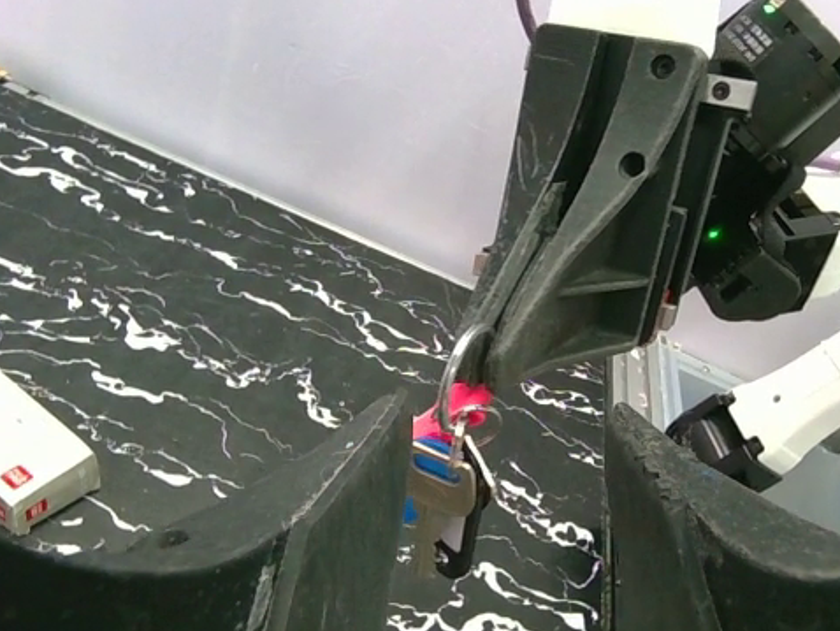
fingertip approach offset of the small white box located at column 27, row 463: 12 cm
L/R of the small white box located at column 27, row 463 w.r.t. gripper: left
